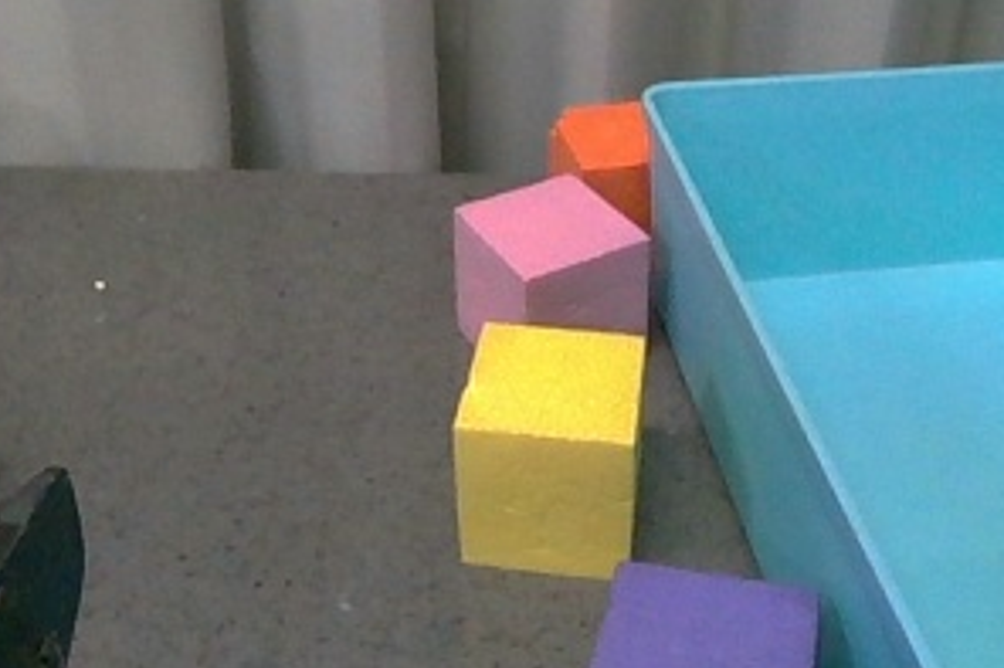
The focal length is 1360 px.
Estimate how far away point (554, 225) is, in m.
0.551
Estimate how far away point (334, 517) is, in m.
0.496
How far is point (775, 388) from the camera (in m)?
0.414
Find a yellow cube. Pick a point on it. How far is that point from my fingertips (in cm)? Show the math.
Where the fingertips would meet: at (602, 506), depth ≈ 10.0 cm
Yellow cube: at (544, 439), depth ≈ 43.9 cm
Ahead = object depth − fingertip depth = 43.9 − 10.0 = 33.9 cm
Right of the fingertips ≈ 0.8 cm
Down from the fingertips ≈ 5.4 cm
Straight-line distance = √(ahead² + right² + down²) = √(33.9² + 0.8² + 5.4²) = 34.3 cm
